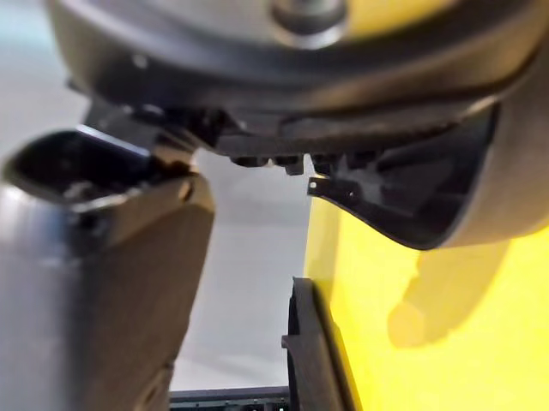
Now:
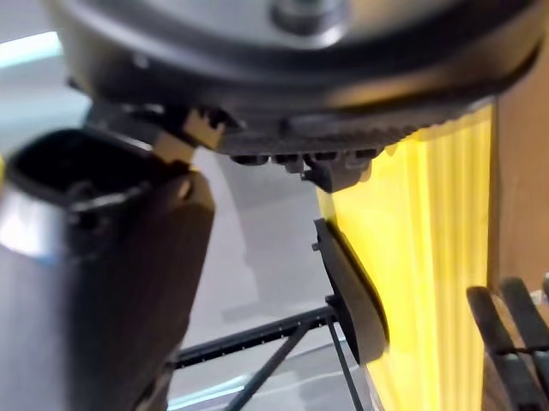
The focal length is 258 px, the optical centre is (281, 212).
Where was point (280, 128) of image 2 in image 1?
on the gripper
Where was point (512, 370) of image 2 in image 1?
out of view
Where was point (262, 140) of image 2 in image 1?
on the gripper
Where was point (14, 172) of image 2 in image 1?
on the gripper
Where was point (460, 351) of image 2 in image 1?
out of view
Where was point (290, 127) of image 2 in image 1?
on the gripper
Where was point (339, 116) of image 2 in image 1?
on the gripper
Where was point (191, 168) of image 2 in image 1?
on the gripper
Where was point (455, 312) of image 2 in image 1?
out of view
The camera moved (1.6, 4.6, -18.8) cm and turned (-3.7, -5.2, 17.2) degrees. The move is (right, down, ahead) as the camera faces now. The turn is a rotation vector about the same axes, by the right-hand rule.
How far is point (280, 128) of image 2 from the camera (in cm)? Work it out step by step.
Match in image 1: it moves with the camera, so can't triangulate
Depth ≈ 6.2 cm
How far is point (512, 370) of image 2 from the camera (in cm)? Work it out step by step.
Match in image 1: out of view, so can't triangulate
Depth ≈ 13.4 cm
